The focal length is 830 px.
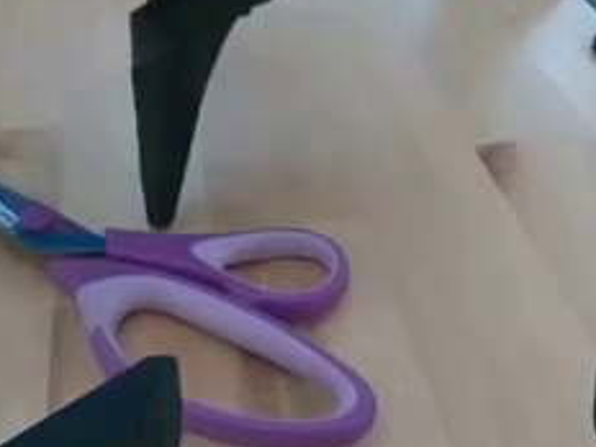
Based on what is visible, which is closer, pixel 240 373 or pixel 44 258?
pixel 240 373

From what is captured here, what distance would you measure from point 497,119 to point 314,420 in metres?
0.16

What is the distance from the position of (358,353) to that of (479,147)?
10.7 centimetres

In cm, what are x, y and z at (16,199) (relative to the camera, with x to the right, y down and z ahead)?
(-8.9, -0.8, 26.7)

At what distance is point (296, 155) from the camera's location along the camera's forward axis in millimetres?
291

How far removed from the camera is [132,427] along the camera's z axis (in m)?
0.09

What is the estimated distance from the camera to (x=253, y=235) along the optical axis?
249mm

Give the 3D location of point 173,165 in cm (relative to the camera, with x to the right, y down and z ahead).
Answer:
(-3.7, -1.7, 25.3)

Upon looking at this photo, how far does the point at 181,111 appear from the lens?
0.818ft

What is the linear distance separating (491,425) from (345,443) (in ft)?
0.12

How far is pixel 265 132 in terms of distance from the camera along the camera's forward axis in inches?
11.95

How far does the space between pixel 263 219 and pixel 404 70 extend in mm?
110

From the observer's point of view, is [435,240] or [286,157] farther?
[286,157]

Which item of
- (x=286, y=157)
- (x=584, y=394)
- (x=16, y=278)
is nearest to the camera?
(x=584, y=394)

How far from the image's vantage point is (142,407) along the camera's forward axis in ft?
0.30

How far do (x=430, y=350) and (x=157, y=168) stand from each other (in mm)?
98

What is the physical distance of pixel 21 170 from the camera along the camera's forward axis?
28.7 centimetres

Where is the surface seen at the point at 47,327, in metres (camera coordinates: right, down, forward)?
(-0.068, 0.028, 0.227)

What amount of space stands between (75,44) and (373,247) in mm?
181

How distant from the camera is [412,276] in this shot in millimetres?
241

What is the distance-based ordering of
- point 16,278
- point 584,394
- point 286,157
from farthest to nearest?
point 286,157 > point 16,278 > point 584,394

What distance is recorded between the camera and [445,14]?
1.235ft
